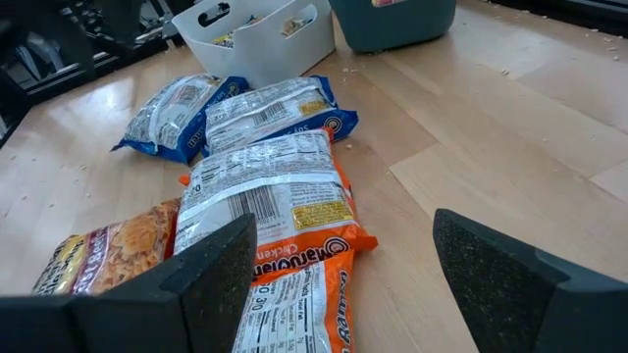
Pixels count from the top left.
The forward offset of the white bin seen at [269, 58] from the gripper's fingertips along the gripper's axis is 28.5 centimetres.
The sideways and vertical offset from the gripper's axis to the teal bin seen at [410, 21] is 9.7 centimetres right and 9.8 centimetres up.
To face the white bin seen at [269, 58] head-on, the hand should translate 6.1 centimetres left and 5.9 centimetres up.
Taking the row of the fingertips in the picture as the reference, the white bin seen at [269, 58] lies above it.
